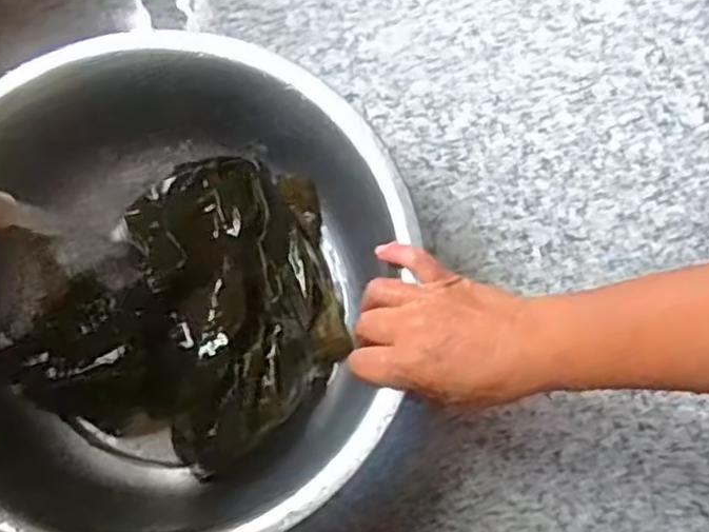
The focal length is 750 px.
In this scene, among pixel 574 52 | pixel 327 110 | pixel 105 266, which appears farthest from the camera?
pixel 574 52

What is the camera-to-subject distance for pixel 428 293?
0.447m

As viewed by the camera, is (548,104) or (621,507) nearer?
(621,507)

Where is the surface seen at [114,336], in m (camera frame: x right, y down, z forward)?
(-0.179, 0.053, 0.560)

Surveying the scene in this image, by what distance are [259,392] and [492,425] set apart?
0.567 ft

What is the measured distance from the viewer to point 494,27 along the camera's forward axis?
2.117 feet

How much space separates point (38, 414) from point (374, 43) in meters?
0.398

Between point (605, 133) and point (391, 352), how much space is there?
303 millimetres

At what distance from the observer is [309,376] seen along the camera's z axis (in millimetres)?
528

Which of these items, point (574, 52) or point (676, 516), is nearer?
point (676, 516)

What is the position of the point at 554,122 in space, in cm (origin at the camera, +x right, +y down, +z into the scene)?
(16.5, -11.8, 61.7)

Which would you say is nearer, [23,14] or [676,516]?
[676,516]

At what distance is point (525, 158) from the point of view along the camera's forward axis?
1.991 feet

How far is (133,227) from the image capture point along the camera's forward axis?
0.572 m

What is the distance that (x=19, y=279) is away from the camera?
55.2 centimetres

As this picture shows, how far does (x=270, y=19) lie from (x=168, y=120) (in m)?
0.147

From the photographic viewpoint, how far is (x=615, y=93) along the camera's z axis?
62.5 cm

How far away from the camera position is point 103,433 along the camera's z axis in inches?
21.40

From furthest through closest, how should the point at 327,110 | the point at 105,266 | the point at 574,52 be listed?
the point at 574,52 → the point at 105,266 → the point at 327,110

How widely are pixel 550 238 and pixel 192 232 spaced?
27.4 cm

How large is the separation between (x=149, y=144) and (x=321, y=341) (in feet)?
0.668

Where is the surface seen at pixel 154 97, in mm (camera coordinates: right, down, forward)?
(-148, -124, 557)

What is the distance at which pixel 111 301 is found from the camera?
563 mm
